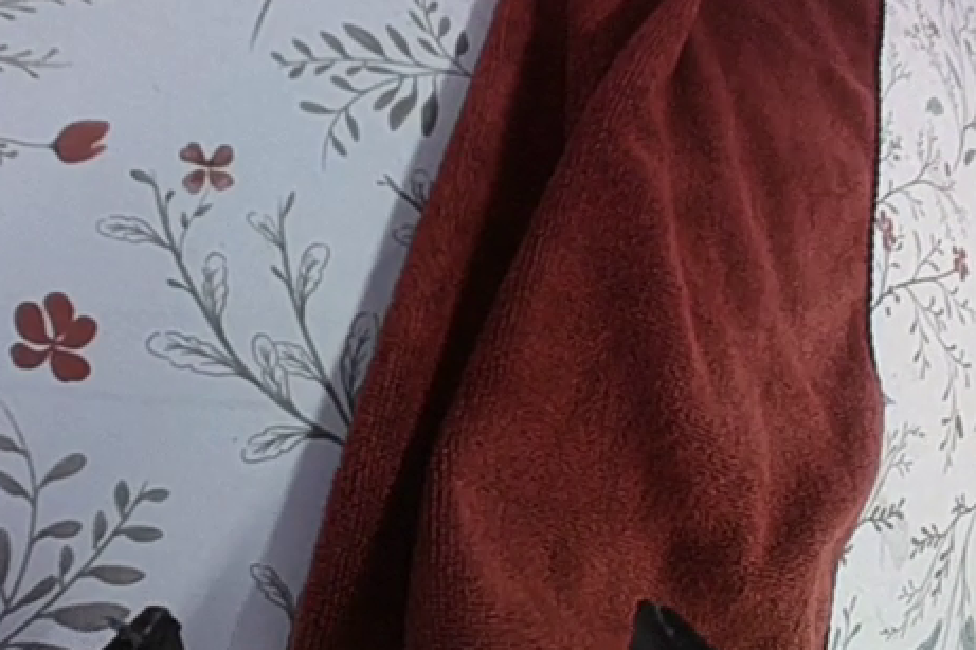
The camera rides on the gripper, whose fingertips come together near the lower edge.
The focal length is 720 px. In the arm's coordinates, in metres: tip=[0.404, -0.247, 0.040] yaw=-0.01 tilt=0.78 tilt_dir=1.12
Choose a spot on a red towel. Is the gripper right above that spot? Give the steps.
Red towel: pixel (621, 407)
Spot straight below the gripper: (345, 608)
Error right in the picture ≈ 0.057 m
Error up in the picture ≈ 0.038 m
Picture right, in the arm's axes = (cos(yaw), sin(yaw)) = (cos(-0.01), sin(-0.01)) = (1.000, -0.010)
Picture up, in the arm's axes = (-sin(yaw), cos(yaw)) = (0.010, 1.000)
Move = error right · picture right + error up · picture up = 0.057 · (1.000, -0.010) + 0.038 · (0.010, 1.000) = (0.057, 0.037) m
New position = tip + move = (0.404, -0.247) + (0.057, 0.037) = (0.461, -0.210) m
Length of the move = √(0.057² + 0.037²) = 0.068 m
Lined up (within 0.02 m)? 0.068 ≥ 0.02, so no
